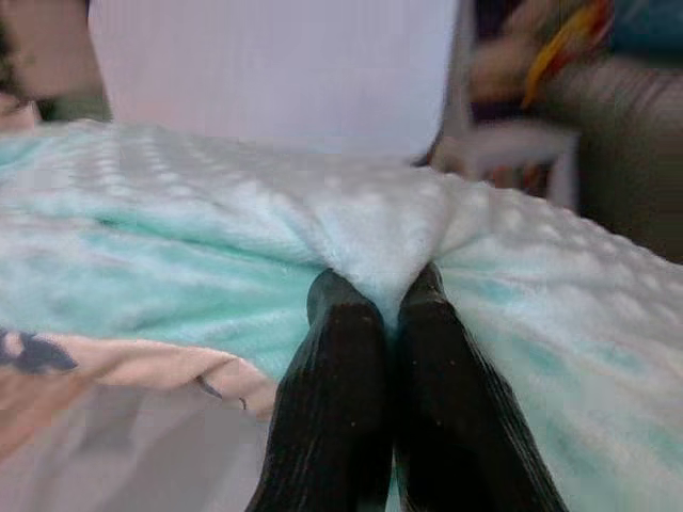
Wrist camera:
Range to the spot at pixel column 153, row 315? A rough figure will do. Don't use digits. One hundred nine millimetres.
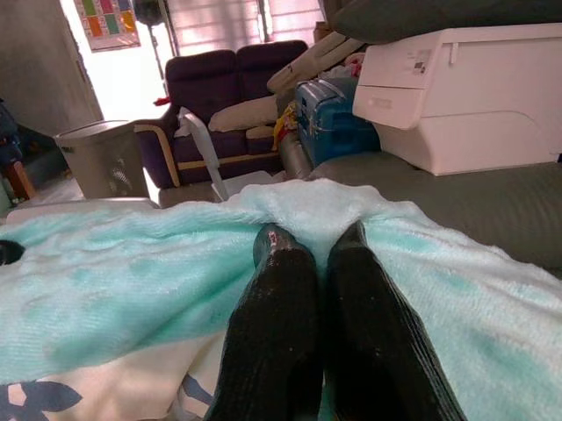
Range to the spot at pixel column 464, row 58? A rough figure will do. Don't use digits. Six hundred ninety-two millimetres.
